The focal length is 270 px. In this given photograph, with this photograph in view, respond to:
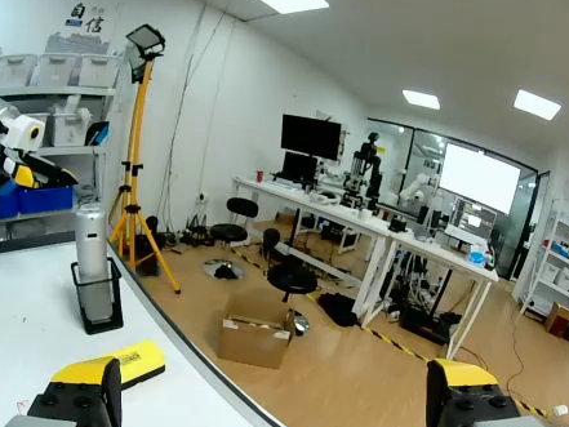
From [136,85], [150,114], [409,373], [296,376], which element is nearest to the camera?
[296,376]

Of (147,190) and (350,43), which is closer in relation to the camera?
(147,190)

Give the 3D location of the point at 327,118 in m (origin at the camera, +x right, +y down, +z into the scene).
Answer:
(0.744, -1.678, 4.523)

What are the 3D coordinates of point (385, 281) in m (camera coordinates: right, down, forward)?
(0.966, 0.630, 2.411)

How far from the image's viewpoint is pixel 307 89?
3.958 m

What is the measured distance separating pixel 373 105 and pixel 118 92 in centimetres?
517.4

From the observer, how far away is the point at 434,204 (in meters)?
2.479

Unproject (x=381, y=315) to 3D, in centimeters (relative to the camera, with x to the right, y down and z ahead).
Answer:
(82.4, 83.5, 207.0)

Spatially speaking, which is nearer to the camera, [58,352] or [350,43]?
[58,352]

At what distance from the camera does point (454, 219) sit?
176.3 cm

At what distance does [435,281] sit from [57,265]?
330.6cm

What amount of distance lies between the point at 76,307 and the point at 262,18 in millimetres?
3423

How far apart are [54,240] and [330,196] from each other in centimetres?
201.9

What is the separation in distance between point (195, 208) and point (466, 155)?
2.742 meters

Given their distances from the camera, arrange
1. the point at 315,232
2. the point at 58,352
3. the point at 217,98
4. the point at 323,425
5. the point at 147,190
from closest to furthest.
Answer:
the point at 58,352 < the point at 323,425 < the point at 147,190 < the point at 217,98 < the point at 315,232

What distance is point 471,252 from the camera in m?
1.420

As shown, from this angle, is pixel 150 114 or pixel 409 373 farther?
pixel 150 114

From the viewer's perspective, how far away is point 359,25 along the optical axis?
7.868 feet

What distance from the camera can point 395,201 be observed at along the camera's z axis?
317.7 cm

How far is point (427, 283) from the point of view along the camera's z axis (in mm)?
2512

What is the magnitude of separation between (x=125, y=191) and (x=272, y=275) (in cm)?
136.9

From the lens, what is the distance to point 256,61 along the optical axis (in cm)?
306.6

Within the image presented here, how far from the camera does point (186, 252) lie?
2.493 meters
